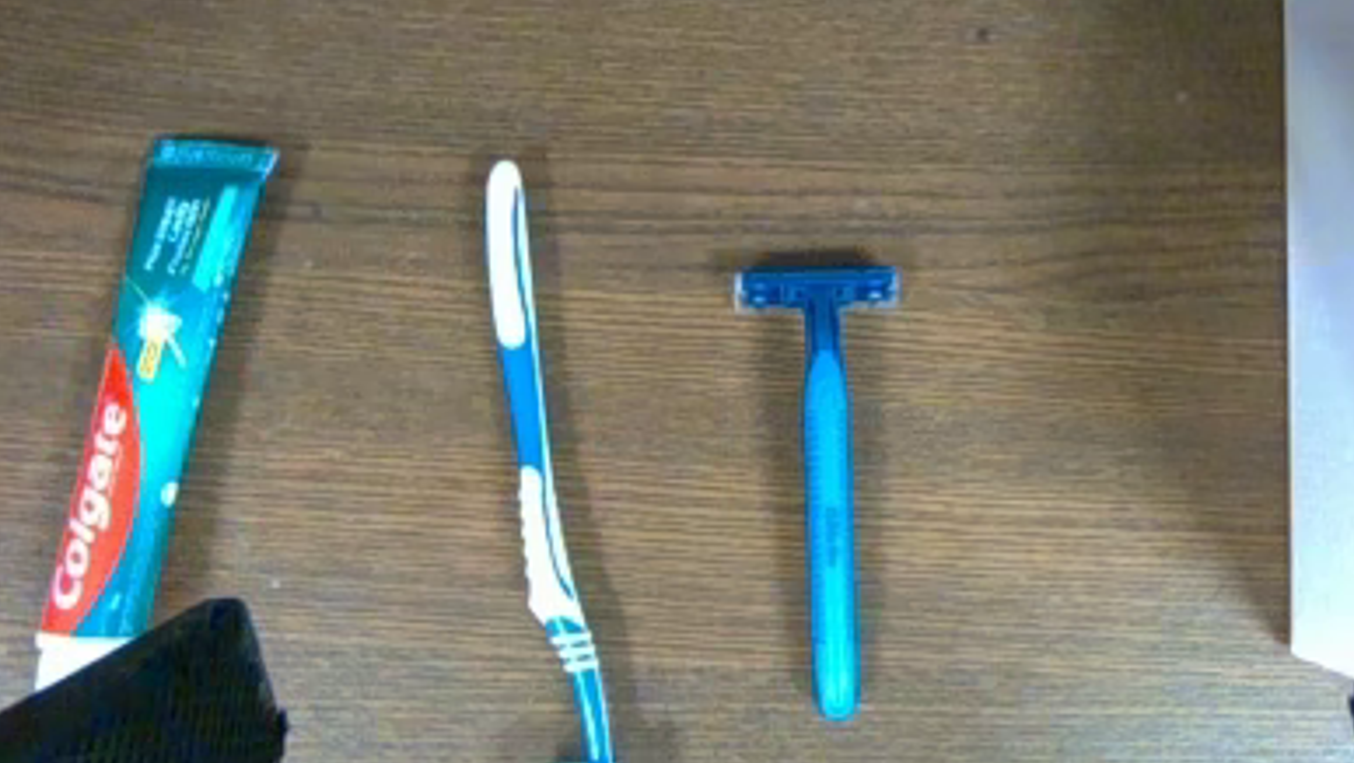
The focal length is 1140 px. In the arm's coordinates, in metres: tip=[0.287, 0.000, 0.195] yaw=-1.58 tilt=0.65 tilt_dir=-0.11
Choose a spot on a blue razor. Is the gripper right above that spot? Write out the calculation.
Blue razor: at (820, 292)
Going straight down, the gripper lands at: (757, 536)
Offset right in the image: about 0.015 m
Offset up in the image: about 0.063 m
Image right, in the arm's axes = (cos(yaw), sin(yaw)) = (cos(-1.58), sin(-1.58)) = (-0.009, -1.000)
Image up, in the arm's axes = (-sin(yaw), cos(yaw)) = (1.000, -0.009)
Move = offset right * image right + offset up * image up = 0.015 * (-0.009, -1.000) + 0.063 * (1.000, -0.009) = (0.063, -0.016) m
New position = tip + move = (0.287, 0.000) + (0.063, -0.016) = (0.350, -0.016) m
Distance to move = sqrt(0.063^2 + (-0.016)^2) = 0.065 m
Lined up (within 0.02 m)? 0.065 >= 0.02, so no
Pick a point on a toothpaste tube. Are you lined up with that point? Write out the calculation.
Toothpaste tube: at (208, 176)
Going straight down, the gripper lands at: (757, 536)
Offset right in the image: about -0.143 m
Offset up in the image: about 0.089 m
Image right, in the arm's axes = (cos(yaw), sin(yaw)) = (cos(-1.58), sin(-1.58)) = (-0.009, -1.000)
Image up, in the arm's axes = (-sin(yaw), cos(yaw)) = (1.000, -0.009)
Move = offset right * image right + offset up * image up = -0.143 * (-0.009, -1.000) + 0.089 * (1.000, -0.009) = (0.090, 0.142) m
New position = tip + move = (0.287, 0.000) + (0.090, 0.142) = (0.377, 0.142) m
Distance to move = sqrt(0.090^2 + 0.142^2) = 0.168 m
Lined up (within 0.02 m)? 0.168 >= 0.02, so no
